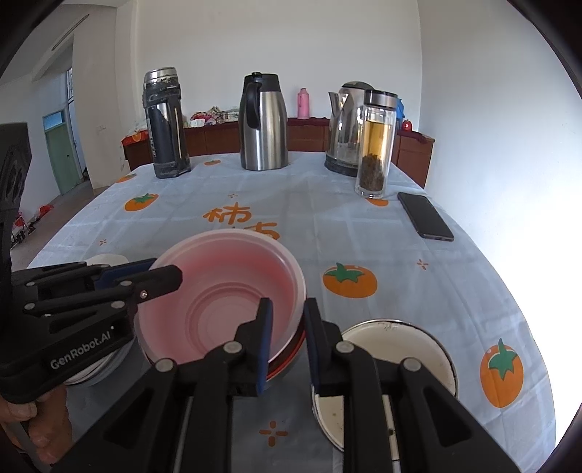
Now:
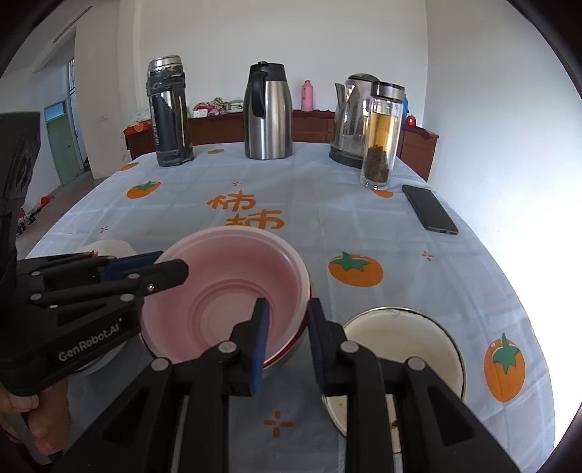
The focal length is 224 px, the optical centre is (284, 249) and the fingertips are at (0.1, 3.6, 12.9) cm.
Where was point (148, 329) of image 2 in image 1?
[145, 336]
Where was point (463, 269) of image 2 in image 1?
[460, 276]
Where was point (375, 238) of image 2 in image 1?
[370, 248]
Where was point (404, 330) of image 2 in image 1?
[396, 342]
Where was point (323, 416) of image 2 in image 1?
[318, 426]
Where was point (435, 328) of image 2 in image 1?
[427, 339]
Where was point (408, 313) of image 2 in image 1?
[400, 325]
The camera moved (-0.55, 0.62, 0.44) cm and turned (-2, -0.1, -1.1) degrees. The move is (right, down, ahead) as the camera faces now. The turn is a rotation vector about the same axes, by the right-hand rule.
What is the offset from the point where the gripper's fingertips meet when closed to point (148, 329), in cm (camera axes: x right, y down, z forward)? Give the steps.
In image 1: (145, 336)
Lens distortion: too large to triangulate
Depth by eye ≈ 11.5 cm
Right of the camera ≈ -8.6 cm
Down from the camera ≈ 5.1 cm
Offset = (right, down, depth) - fingertips = (-8.6, 5.1, 11.5) - (0.1, 3.6, 12.9) = (-8.7, 1.5, -1.4) cm
Between the fingers? no
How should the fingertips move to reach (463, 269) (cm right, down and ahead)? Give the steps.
In image 1: (460, 276)
Lens distortion: too large to triangulate
Depth by eye ≈ 23.5 cm
Right of the camera ≈ 24.9 cm
Down from the camera ≈ 2.8 cm
Offset = (right, down, depth) - fingertips = (24.9, 2.8, 23.5) - (0.1, 3.6, 12.9) = (24.8, -0.8, 10.6) cm
Between the fingers? no
